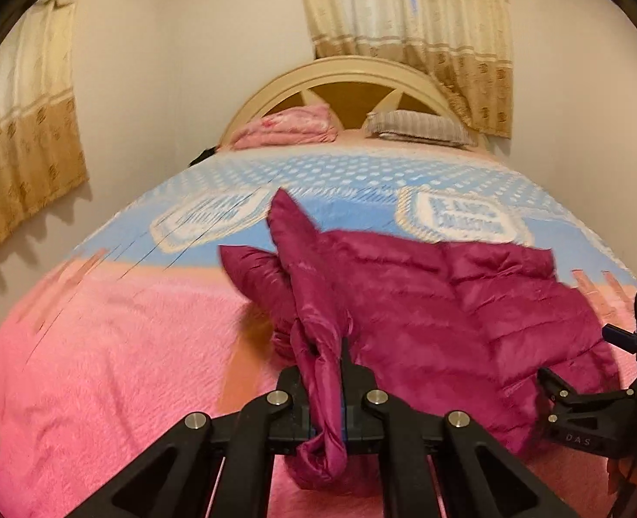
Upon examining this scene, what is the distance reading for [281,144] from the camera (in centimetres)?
124.7

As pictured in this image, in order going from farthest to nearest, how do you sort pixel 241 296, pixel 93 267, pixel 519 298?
1. pixel 93 267
2. pixel 241 296
3. pixel 519 298

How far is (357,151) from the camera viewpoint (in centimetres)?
103.8

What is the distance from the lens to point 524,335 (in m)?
0.20

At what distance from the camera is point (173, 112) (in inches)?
66.49

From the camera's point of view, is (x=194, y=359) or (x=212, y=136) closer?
(x=194, y=359)

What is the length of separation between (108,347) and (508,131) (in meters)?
2.17

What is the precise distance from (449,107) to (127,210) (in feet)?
5.92

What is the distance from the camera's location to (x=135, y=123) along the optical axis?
1382mm

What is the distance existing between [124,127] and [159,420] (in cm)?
192.2

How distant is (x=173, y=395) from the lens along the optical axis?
20.7cm

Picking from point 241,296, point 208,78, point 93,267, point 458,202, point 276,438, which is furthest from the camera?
point 208,78

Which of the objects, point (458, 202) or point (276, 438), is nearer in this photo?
point (276, 438)

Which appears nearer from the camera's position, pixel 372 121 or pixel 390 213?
pixel 390 213

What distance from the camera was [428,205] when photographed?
0.55m

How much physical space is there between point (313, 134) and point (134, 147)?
129.0 centimetres

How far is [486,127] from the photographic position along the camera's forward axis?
1.35 meters

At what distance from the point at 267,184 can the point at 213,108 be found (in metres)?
1.48

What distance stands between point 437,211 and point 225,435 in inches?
21.89

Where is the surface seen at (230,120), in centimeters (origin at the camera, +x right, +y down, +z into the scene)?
(-64.5, -102.3, 169.0)

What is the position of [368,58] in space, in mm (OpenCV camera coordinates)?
(304, -1273, 1316)

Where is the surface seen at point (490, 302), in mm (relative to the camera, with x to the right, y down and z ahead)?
(188, 45, 244)

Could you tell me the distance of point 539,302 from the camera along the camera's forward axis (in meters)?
0.23
